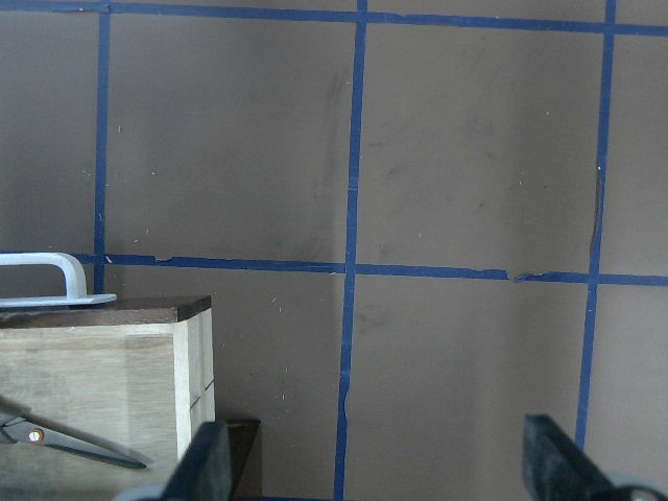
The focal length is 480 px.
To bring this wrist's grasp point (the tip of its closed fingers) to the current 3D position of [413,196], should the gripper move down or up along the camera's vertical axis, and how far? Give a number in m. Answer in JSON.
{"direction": "up", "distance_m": 0.111}

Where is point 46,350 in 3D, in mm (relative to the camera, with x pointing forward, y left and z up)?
(355, 212, -72)

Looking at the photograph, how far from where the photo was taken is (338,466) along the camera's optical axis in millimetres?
483

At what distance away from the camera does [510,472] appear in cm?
48.4

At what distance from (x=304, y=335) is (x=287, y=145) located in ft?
0.60

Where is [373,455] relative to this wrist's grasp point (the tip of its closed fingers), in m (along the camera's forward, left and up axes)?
(0.322, -0.026, -0.145)

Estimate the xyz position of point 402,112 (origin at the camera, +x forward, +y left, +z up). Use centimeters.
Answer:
(46.0, -6.4, 13.3)

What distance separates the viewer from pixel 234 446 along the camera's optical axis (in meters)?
0.43

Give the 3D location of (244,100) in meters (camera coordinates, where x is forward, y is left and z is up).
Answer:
(0.459, 0.086, 0.144)

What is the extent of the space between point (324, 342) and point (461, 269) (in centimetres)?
15.2

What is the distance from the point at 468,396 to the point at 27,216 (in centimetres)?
46.4

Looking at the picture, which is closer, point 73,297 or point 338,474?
point 73,297

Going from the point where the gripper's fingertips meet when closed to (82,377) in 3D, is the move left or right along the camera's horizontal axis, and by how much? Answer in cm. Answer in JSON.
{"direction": "left", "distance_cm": 19.7}

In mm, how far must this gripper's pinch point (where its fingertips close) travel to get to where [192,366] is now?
227

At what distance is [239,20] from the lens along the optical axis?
0.45 metres

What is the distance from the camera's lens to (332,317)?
474mm

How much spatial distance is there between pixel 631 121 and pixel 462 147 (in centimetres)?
16.3

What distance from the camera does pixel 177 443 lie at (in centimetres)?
35.2

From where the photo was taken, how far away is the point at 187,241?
46.9 centimetres

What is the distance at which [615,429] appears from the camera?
1.578 ft

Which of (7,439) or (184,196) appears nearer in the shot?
(7,439)

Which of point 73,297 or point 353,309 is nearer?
point 73,297

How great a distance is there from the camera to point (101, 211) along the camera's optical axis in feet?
1.53

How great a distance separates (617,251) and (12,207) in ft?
1.93

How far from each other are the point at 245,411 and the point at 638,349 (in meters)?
0.39
